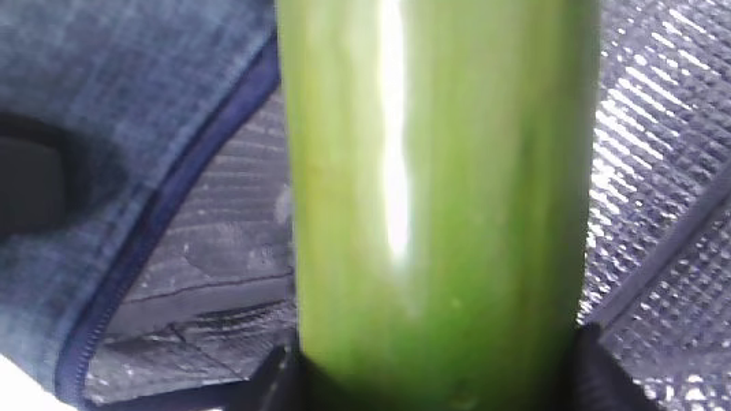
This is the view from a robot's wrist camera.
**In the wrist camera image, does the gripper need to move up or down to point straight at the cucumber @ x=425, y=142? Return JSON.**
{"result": "up"}

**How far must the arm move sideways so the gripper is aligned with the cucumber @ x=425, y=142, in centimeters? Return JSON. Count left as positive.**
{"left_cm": 0.1}

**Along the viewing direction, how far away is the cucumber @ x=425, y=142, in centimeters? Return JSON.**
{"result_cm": 8.7}

